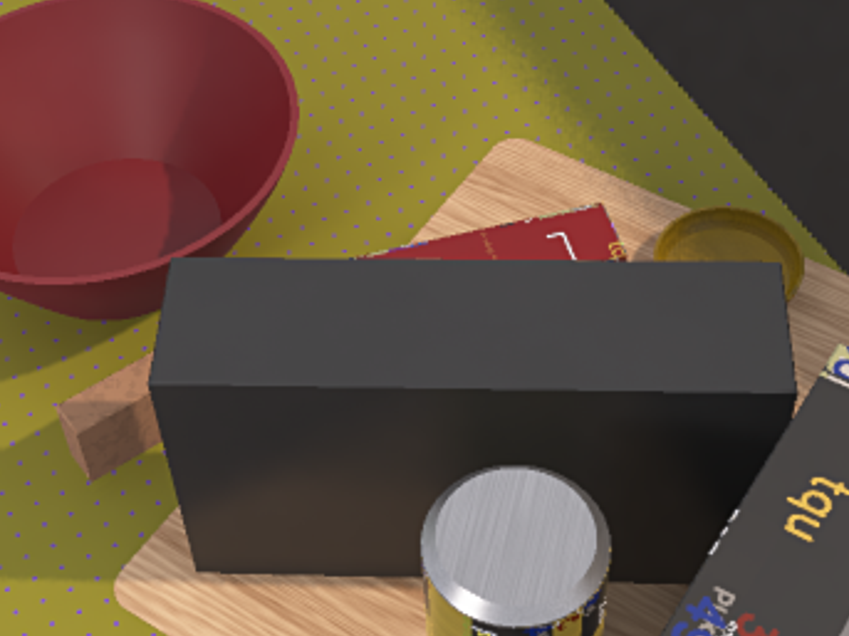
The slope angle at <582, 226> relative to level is 0 deg.
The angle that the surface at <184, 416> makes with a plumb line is 0 deg.
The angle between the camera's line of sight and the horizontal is 50 deg.
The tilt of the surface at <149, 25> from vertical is 26 deg.
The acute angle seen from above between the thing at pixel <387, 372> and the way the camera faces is 85 deg.
